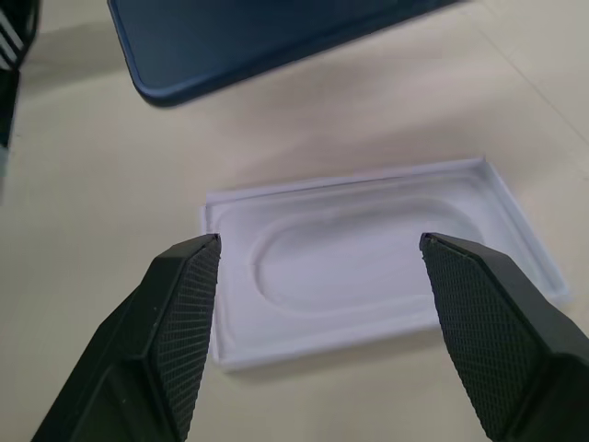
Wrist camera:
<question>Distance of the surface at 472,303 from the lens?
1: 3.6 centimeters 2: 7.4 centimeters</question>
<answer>2</answer>
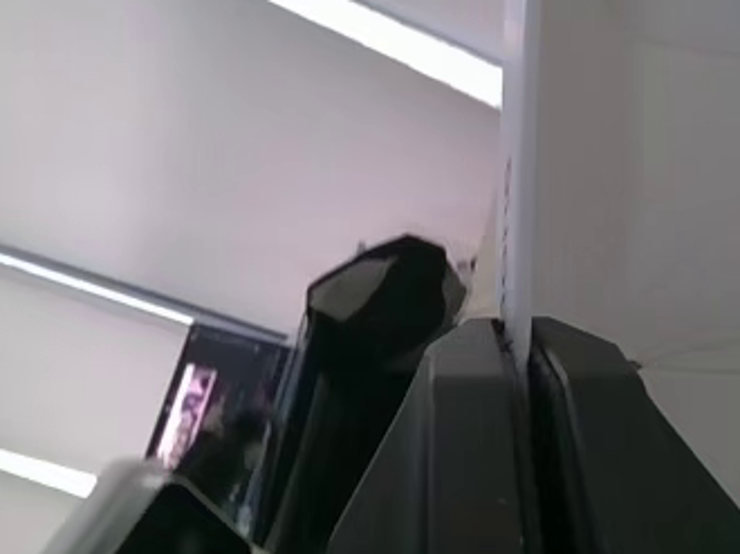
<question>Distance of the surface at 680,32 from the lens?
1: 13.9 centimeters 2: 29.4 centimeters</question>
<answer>1</answer>
